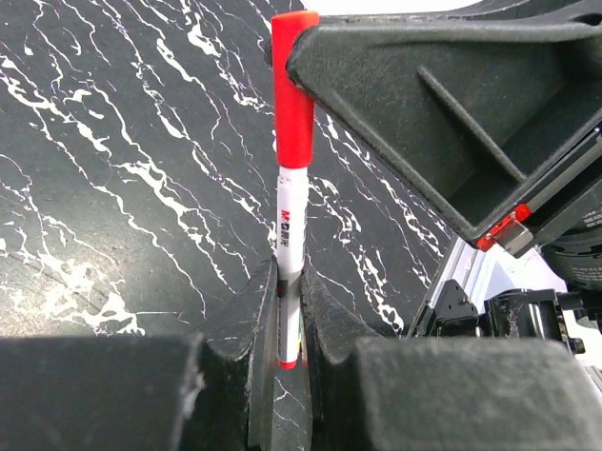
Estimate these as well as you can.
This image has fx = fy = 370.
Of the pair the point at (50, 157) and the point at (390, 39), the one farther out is the point at (50, 157).
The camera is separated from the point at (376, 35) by 92 mm.
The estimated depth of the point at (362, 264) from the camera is 441 mm.
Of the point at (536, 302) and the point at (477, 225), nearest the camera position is the point at (477, 225).
